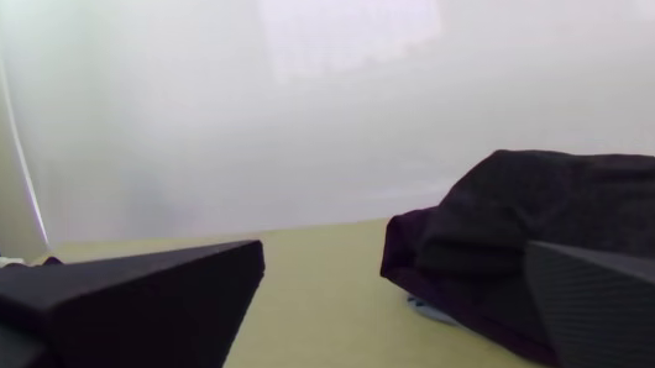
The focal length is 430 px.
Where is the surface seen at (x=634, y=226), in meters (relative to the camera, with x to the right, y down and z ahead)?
(0.170, 0.028, 0.193)

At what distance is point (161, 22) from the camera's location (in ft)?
2.489

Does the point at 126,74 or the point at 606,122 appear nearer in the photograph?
the point at 606,122

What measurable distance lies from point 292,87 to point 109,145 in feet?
1.636

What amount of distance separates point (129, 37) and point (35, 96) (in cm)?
44.8

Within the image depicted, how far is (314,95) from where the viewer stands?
697 mm

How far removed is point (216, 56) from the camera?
29.02 inches

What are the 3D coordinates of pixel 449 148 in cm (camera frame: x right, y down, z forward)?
(19.1, -5.5, 64.8)

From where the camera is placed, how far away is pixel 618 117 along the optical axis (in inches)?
21.26

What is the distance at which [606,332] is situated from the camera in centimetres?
6.1

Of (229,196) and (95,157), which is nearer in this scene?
(229,196)

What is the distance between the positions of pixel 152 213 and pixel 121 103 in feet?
0.823

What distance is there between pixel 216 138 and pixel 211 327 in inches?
28.91

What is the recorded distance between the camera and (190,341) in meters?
0.078

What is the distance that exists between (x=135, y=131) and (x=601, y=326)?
93.2 cm

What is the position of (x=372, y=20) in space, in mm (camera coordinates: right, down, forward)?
(66, -255, 628)

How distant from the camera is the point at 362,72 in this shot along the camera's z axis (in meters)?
0.658

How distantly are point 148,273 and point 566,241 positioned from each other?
227mm

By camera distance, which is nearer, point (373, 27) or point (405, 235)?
point (405, 235)

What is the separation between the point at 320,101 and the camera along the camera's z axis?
2.285 feet

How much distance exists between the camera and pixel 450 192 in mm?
335

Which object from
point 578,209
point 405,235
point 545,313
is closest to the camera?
point 545,313

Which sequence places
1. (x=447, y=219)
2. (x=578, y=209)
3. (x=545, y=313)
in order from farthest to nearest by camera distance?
1. (x=447, y=219)
2. (x=578, y=209)
3. (x=545, y=313)
